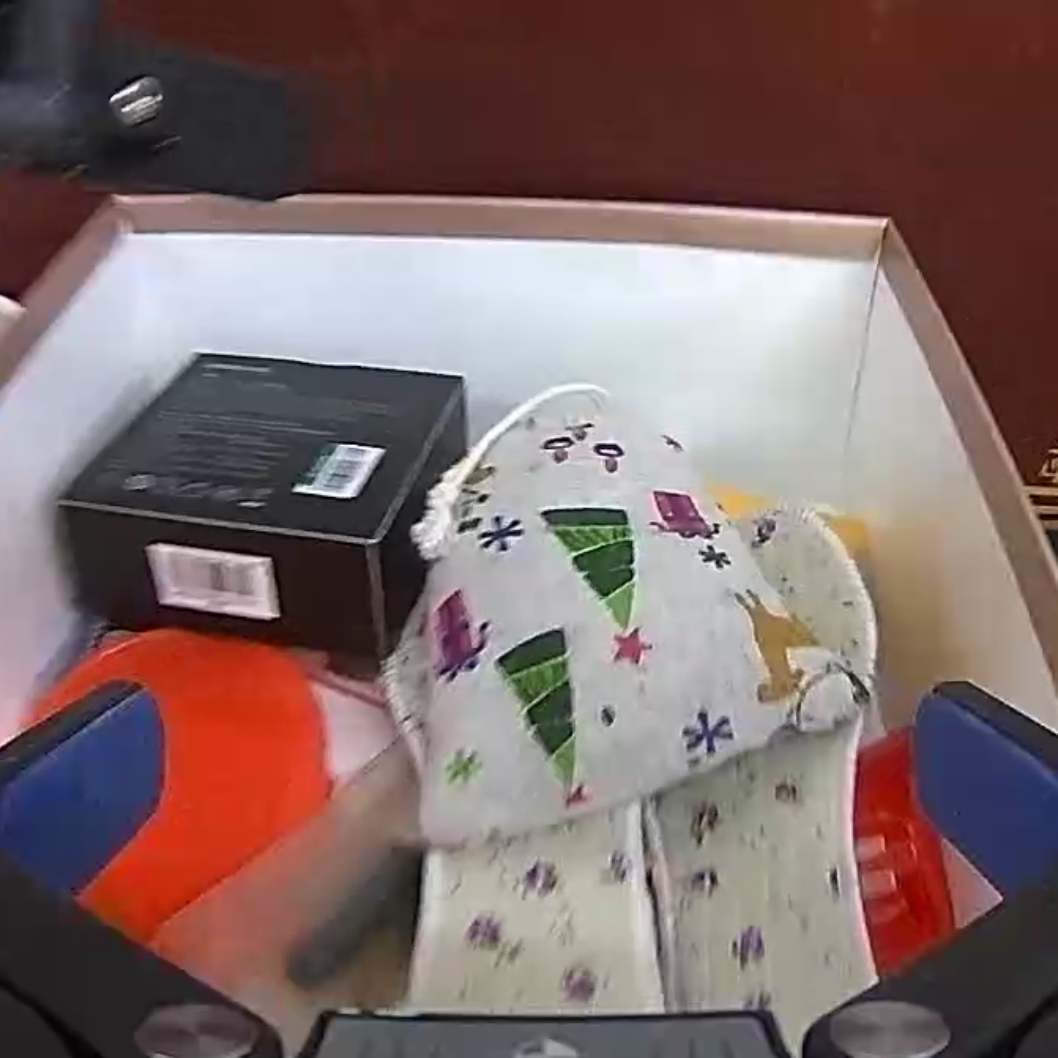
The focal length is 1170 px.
Estimate the width of the printed cloth pouch: is it below 60 mm? Reply YES or NO. -> NO
Imagine sliding the brown-rimmed white box seen at (968, 426) to where the brown headboard seen at (986, 144) is: how far left/right, up/down and forward/back does it go, by the camera's axes? Measure in mm. -> 37 mm right; 95 mm up; 73 mm forward
To head to the printed cloth pouch, should the brown headboard seen at (986, 144) move down or up in the image? -> Down
Which direction, right or left, gets the black carton seen at (278, 491) over to the brown-rimmed white box seen at (968, 426)? -> Right
in the frame, does the printed cloth pouch sit left or right of the brown-rimmed white box seen at (968, 426)? -> Left
